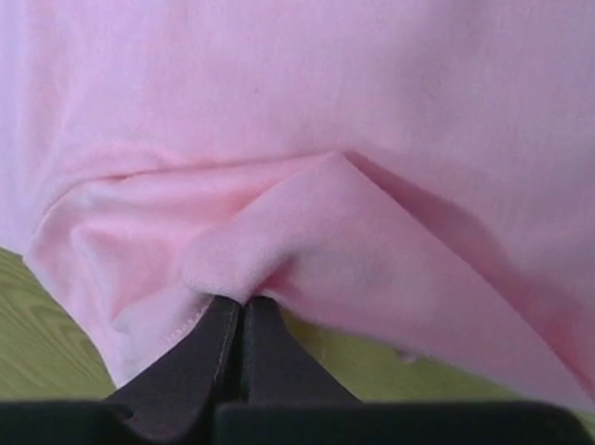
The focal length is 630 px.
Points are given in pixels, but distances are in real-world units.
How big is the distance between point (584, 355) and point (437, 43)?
0.262ft

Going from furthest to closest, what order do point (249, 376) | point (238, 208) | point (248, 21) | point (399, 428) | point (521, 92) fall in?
point (238, 208), point (248, 21), point (521, 92), point (249, 376), point (399, 428)

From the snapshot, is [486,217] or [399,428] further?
[486,217]

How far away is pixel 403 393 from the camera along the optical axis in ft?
0.59

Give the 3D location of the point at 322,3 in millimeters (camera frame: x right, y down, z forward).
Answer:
(6, -50, 140)

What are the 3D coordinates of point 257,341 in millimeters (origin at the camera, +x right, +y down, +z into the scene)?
(-7, 20, 105)

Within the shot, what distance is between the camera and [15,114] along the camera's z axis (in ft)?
0.66

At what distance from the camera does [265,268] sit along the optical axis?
0.15m

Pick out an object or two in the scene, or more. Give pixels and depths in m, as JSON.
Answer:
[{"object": "pink t-shirt", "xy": [281, 18], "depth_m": 0.147}]

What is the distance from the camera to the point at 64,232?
0.21 m

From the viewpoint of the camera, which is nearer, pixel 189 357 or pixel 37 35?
pixel 189 357

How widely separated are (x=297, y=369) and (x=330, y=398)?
1.2cm

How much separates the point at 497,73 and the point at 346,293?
0.196ft

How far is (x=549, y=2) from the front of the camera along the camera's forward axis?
12.0 cm

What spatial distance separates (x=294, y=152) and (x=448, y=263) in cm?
4.8

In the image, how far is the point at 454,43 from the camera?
0.431ft

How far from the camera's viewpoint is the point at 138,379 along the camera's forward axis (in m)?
0.09

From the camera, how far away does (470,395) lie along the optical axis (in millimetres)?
172
